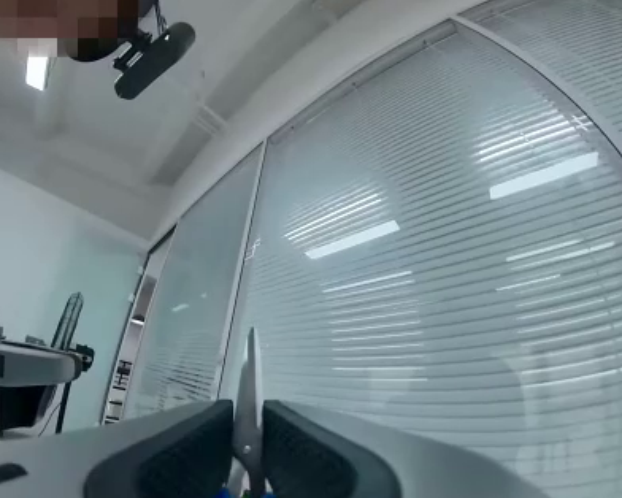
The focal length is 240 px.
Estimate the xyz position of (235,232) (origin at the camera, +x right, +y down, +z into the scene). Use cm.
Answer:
(-33.4, -8.1, 105.1)

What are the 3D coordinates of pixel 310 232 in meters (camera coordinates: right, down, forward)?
(-0.002, -0.052, 0.767)

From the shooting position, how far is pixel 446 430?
324 mm

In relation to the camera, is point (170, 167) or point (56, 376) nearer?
point (56, 376)

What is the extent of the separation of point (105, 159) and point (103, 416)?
9.701 ft

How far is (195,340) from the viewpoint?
0.87m

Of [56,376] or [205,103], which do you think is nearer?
[56,376]

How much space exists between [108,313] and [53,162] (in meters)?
1.89

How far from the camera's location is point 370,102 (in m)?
0.89

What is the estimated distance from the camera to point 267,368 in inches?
23.95

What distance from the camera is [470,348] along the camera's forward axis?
14.79 inches

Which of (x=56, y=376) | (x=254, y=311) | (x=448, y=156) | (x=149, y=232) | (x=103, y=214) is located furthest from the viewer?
(x=149, y=232)

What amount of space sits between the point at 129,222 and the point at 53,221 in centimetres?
85.5

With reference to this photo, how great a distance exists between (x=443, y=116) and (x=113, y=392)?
295.6cm

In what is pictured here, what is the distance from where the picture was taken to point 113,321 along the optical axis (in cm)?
178.9

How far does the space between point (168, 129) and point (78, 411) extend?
294.7 cm

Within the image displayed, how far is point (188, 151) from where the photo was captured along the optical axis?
2.49 m

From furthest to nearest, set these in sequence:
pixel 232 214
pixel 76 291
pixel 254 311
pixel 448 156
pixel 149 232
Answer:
pixel 149 232 > pixel 76 291 > pixel 232 214 > pixel 254 311 > pixel 448 156

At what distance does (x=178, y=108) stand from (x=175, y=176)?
103.9 cm

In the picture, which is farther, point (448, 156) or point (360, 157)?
point (360, 157)

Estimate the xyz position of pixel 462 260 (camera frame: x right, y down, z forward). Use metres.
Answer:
(0.298, 0.015, 0.457)

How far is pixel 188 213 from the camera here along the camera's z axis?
68.11 inches

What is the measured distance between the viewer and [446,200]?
1.754ft
